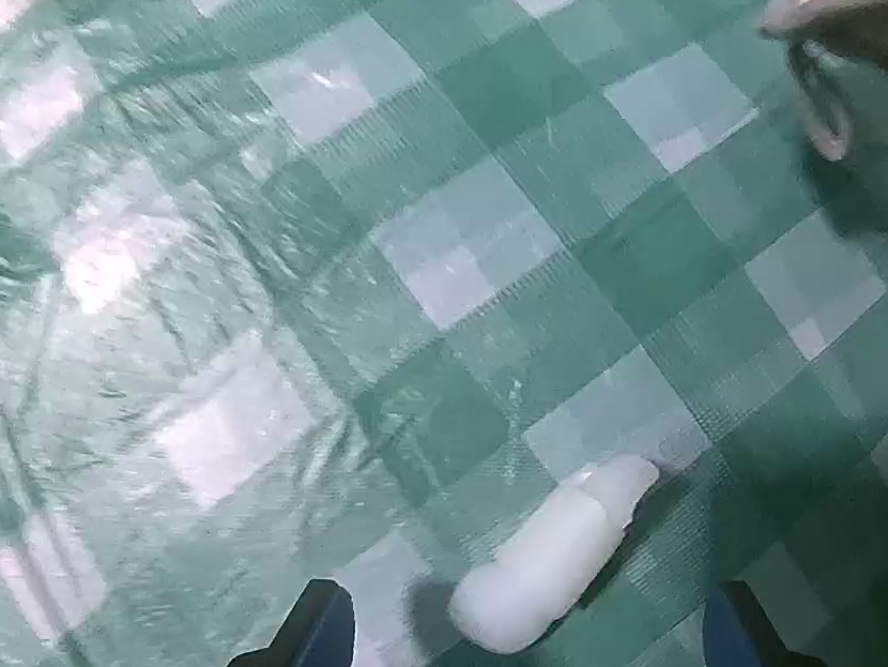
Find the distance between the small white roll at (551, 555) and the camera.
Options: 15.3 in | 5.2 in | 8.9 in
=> 5.2 in
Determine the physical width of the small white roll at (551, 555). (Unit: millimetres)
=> 20 mm
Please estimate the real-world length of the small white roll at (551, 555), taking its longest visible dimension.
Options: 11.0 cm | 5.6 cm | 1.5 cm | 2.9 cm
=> 5.6 cm
